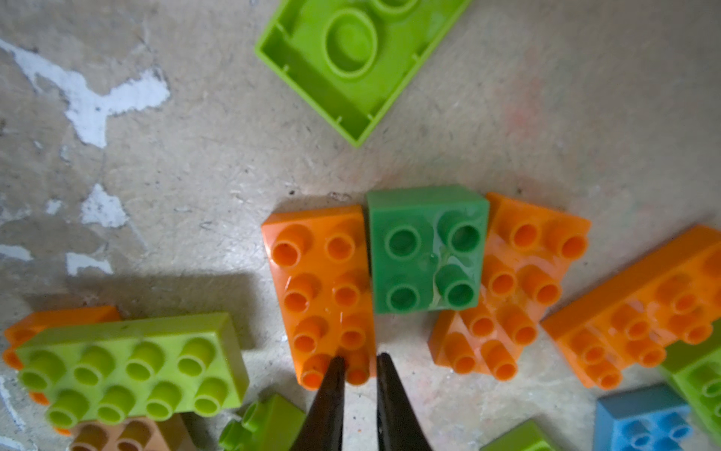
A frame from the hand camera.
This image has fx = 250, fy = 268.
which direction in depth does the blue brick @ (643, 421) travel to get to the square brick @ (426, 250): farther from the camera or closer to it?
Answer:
closer
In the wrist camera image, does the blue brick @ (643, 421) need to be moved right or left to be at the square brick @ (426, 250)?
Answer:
left
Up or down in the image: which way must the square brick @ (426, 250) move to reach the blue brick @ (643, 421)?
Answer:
down
